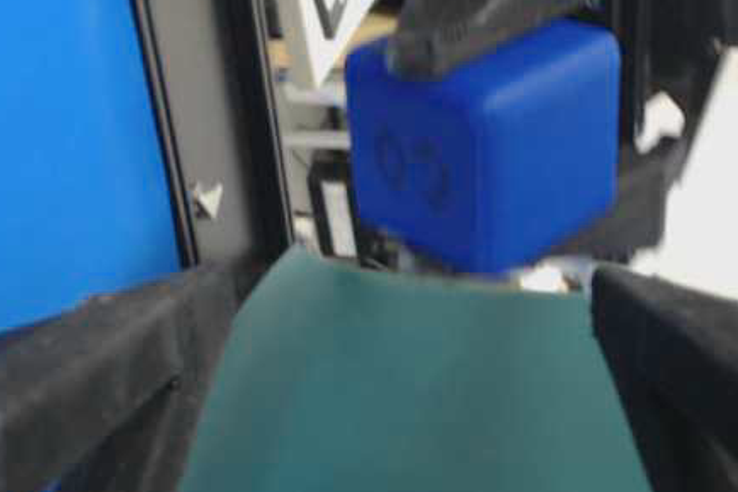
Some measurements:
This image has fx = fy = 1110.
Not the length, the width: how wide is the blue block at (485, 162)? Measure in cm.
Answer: 6 cm
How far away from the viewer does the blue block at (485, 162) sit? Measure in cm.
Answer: 20 cm
